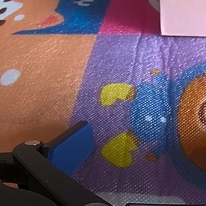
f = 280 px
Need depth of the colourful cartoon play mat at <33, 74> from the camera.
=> Estimated at 21.3 cm.
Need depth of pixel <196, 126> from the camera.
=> Estimated at 15.7 cm.
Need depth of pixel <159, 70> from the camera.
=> Estimated at 19.5 cm.
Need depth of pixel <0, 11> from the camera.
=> Estimated at 30.3 cm.
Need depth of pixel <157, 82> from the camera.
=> Estimated at 18.7 cm.
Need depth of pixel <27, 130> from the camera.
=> Estimated at 17.5 cm.
